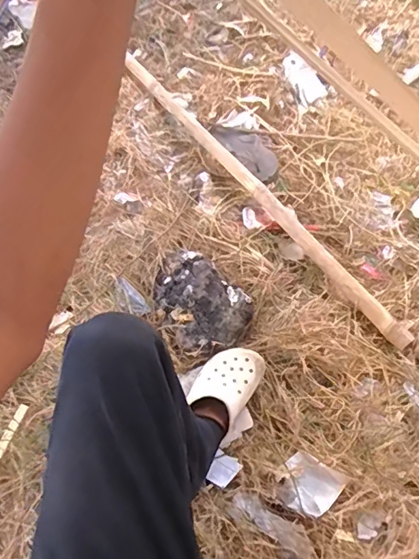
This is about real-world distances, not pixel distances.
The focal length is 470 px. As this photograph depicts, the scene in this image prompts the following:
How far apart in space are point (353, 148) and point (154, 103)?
0.575m

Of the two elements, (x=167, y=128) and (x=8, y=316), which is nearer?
(x=8, y=316)

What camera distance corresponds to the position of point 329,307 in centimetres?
100.4

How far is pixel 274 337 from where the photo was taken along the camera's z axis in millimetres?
964

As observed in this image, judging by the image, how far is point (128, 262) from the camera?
3.555 ft

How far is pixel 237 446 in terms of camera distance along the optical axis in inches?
33.48

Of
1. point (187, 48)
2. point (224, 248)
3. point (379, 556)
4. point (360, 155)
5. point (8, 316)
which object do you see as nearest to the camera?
point (8, 316)

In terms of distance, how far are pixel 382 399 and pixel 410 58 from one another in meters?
1.073

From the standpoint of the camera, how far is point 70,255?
331 millimetres

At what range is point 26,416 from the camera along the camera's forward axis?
861 mm

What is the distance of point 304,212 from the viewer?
46.93 inches

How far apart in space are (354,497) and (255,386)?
9.71 inches

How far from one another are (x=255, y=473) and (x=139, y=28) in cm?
146.7

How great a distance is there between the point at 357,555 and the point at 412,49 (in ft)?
4.560

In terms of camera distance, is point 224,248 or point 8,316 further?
point 224,248

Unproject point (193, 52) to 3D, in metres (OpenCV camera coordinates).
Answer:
(-0.054, -0.736, 1.578)

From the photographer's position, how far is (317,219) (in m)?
1.174

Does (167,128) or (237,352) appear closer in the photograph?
(237,352)

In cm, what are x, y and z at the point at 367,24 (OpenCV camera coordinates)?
(51.9, -83.4, 161.2)

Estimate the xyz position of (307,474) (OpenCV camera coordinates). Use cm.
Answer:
(16.9, 33.7, 80.6)

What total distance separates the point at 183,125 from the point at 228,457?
0.898 metres

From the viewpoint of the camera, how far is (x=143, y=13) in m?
1.707

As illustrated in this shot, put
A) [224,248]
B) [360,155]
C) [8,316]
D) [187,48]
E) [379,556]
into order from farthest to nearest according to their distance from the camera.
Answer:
[187,48]
[360,155]
[224,248]
[379,556]
[8,316]
